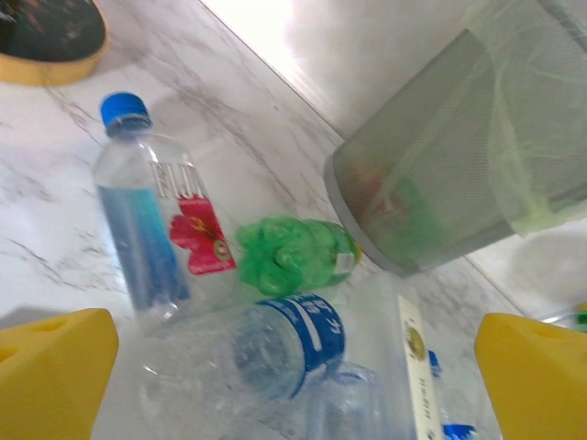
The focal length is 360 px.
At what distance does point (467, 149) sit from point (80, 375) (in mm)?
342

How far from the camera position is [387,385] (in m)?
0.279

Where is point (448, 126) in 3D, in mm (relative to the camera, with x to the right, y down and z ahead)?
(150, -89, 344)

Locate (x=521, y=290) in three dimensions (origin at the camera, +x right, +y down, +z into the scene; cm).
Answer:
(50.8, 15.9, 78.8)

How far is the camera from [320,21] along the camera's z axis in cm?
50.5

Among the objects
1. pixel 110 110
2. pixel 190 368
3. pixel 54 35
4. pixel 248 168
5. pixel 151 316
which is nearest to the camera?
pixel 190 368

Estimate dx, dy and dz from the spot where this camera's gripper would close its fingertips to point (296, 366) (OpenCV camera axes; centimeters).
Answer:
(0.2, 5.4, 10.7)

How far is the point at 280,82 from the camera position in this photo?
1.789 feet

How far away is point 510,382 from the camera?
8.3cm

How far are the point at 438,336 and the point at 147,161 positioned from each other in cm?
42.5

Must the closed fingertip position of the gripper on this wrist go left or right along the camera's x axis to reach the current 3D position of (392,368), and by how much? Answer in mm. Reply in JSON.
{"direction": "right", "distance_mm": 79}

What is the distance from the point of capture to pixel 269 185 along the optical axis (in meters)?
0.385

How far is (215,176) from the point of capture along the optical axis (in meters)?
0.333

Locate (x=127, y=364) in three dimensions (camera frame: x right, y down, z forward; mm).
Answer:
(-92, 81, 199)

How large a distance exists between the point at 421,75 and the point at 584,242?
54.0 centimetres

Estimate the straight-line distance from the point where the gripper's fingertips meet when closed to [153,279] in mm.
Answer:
121

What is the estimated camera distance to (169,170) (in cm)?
22.2

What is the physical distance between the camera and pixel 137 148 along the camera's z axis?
22.1 cm

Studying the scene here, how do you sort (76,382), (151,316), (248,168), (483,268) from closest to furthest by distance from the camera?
(76,382)
(151,316)
(248,168)
(483,268)

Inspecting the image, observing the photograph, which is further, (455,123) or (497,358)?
(455,123)

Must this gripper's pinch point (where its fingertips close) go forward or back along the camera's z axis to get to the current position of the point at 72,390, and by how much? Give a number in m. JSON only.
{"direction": "back", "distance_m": 0.017}

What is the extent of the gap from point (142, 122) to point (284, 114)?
0.932 feet

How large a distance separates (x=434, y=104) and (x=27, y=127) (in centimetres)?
34.5

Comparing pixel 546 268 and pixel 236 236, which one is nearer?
pixel 236 236

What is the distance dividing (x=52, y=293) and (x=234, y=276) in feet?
0.321

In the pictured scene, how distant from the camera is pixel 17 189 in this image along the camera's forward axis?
207 mm
